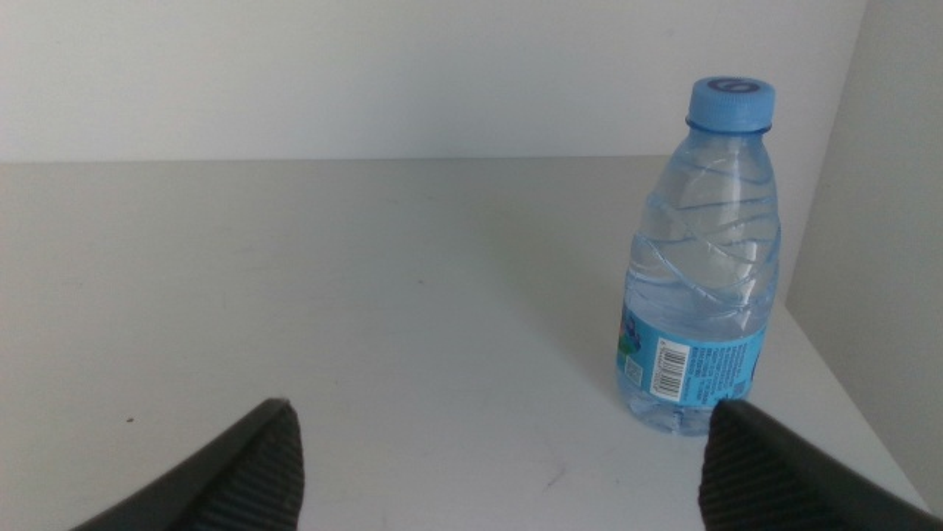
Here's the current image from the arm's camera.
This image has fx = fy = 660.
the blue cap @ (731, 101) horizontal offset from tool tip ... Right 3.5 inches
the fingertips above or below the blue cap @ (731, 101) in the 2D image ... Below
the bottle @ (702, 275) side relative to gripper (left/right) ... Right
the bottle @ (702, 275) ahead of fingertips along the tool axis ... 6.2 inches
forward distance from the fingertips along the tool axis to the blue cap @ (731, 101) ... 6.0 inches
